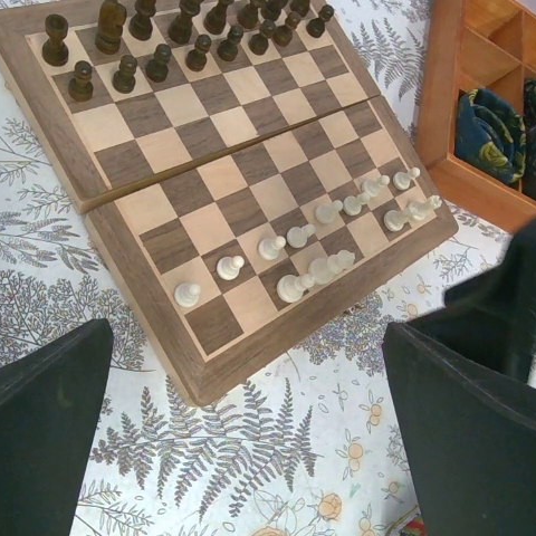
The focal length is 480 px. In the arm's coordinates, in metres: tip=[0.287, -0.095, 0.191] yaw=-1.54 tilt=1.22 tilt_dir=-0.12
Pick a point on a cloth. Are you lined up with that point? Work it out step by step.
Cloth: at (486, 114)
Going straight down, the gripper lands at: (140, 383)
Gap right in the picture ≈ 0.295 m
Gap up in the picture ≈ 0.257 m
Picture right, in the arm's axes = (cos(yaw), sin(yaw)) = (cos(-1.54), sin(-1.54)) = (0.031, -1.000)
Picture up, in the arm's axes = (-sin(yaw), cos(yaw)) = (1.000, 0.031)
Move = gap right × picture right + gap up × picture up = 0.295 × (0.031, -1.000) + 0.257 × (1.000, 0.031) = (0.266, -0.287) m
Goal = tip + move = (0.287, -0.095) + (0.266, -0.287) = (0.553, -0.382) m
Length of the move = √(0.266² + (-0.287)²) = 0.391 m
Lined up (within 0.02 m)? 0.391 ≥ 0.02, so no
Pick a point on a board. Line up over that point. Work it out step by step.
Board: at (190, 192)
Going straight down, the gripper lands at: (140, 383)
Gap right in the picture ≈ 0.019 m
Gap up in the picture ≈ 0.128 m
Picture right, in the arm's axes = (cos(yaw), sin(yaw)) = (cos(-1.54), sin(-1.54)) = (0.031, -1.000)
Picture up, in the arm's axes = (-sin(yaw), cos(yaw)) = (1.000, 0.031)
Move = gap right × picture right + gap up × picture up = 0.019 × (0.031, -1.000) + 0.128 × (1.000, 0.031) = (0.129, -0.015) m
Goal = tip + move = (0.287, -0.095) + (0.129, -0.015) = (0.416, -0.110) m
Length of the move = √(0.129² + (-0.015)²) = 0.130 m
Lined up already (within 0.02 m)? 0.130 ≥ 0.02, so no
